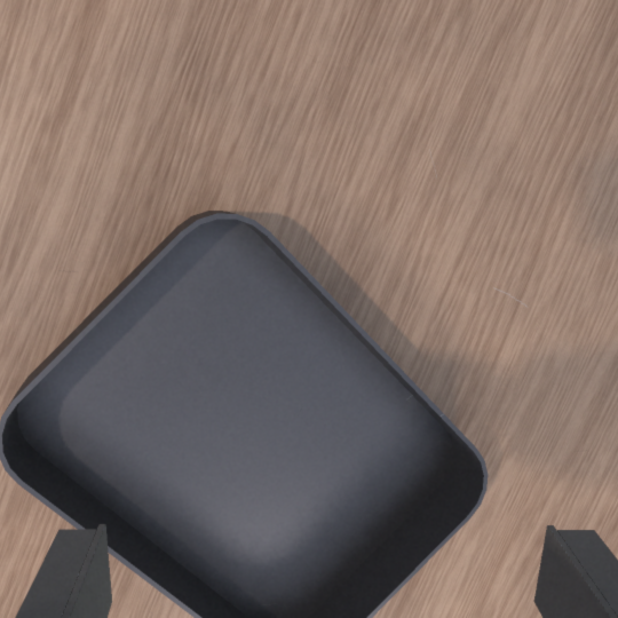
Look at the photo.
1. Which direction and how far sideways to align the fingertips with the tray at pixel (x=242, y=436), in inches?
left: 0.9 in
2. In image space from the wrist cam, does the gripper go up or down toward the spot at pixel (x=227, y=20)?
up
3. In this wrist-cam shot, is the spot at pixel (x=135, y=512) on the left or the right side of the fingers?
left
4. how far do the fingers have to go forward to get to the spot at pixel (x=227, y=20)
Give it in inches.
7.9 in
